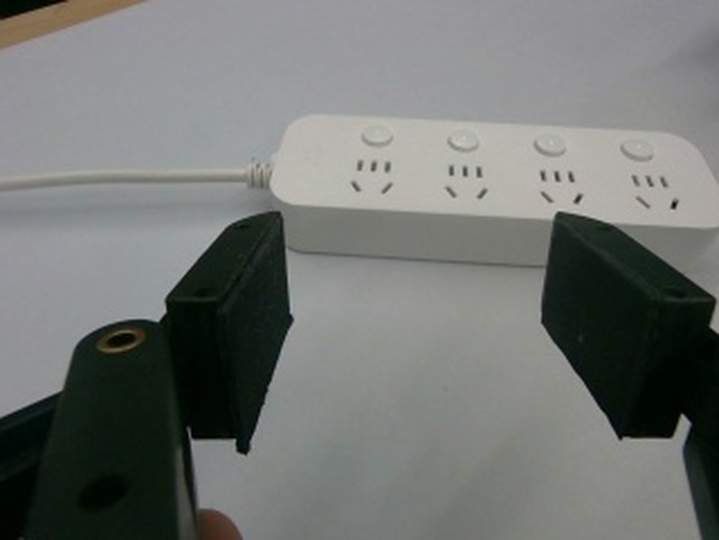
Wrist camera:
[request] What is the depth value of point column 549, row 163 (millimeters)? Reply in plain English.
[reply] Measured from the camera, point column 549, row 163 is 225 millimetres away.
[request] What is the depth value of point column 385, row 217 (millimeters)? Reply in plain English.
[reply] Measured from the camera, point column 385, row 217 is 211 millimetres away.
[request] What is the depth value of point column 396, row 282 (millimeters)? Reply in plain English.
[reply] Measured from the camera, point column 396, row 282 is 223 millimetres away.
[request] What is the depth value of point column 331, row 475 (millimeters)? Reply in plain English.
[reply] Measured from the camera, point column 331, row 475 is 171 millimetres away.
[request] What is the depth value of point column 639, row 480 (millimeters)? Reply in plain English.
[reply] Measured from the camera, point column 639, row 480 is 165 millimetres away.
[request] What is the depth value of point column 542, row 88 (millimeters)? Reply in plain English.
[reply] Measured from the camera, point column 542, row 88 is 323 millimetres away.
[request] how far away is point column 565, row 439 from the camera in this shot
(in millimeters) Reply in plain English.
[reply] Point column 565, row 439 sits 175 millimetres from the camera.
